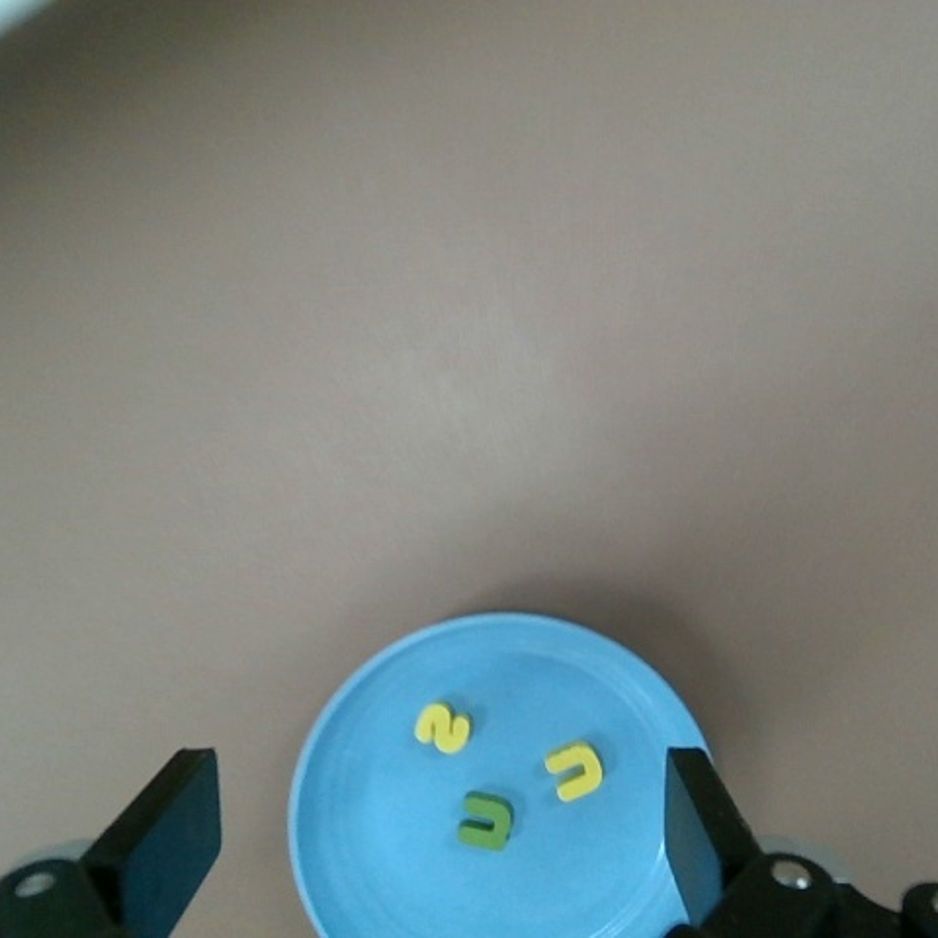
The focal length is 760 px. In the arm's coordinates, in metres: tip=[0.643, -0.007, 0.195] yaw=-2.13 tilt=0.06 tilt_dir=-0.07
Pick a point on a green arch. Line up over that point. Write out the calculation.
Green arch: pixel (487, 819)
Going straight down, the gripper lands at: (483, 590)
Error right in the picture: about 0.000 m
Error up in the picture: about -0.111 m
Picture right, in the arm's axes = (cos(yaw), sin(yaw)) = (cos(-2.13), sin(-2.13)) = (-0.531, -0.848)
Picture up, in the arm's axes = (-sin(yaw), cos(yaw)) = (0.848, -0.531)
Move = error right * picture right + error up * picture up = 0.000 * (-0.531, -0.848) + (-0.111) * (0.848, -0.531) = (-0.094, 0.059) m
Target = tip + move = (0.643, -0.007) + (-0.094, 0.059) = (0.549, 0.052) m
Length of the move = sqrt((-0.094)^2 + 0.059^2) = 0.111 m
Lined up already (within 0.02 m)? 0.111 >= 0.02, so no
